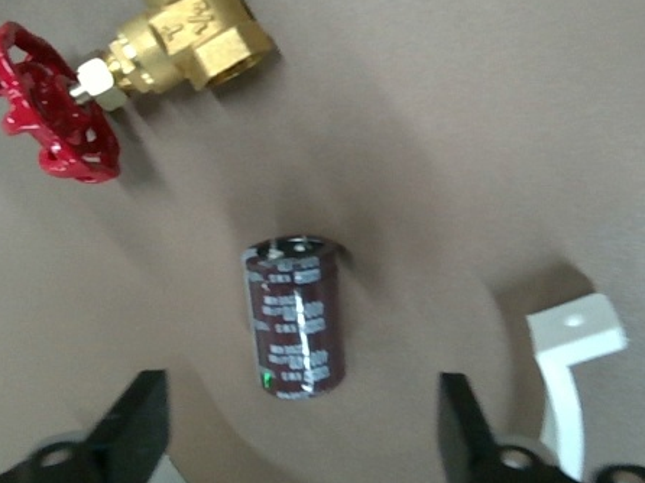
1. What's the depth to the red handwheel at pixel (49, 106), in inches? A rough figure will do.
Depth: 6 inches.
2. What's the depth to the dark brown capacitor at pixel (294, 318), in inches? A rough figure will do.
Depth: 7 inches.
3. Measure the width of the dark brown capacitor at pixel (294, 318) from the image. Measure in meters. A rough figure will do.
The dark brown capacitor at pixel (294, 318): about 0.03 meters.
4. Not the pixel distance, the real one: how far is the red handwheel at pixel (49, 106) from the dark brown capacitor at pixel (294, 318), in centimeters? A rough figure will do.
Straight line: 9 centimeters.
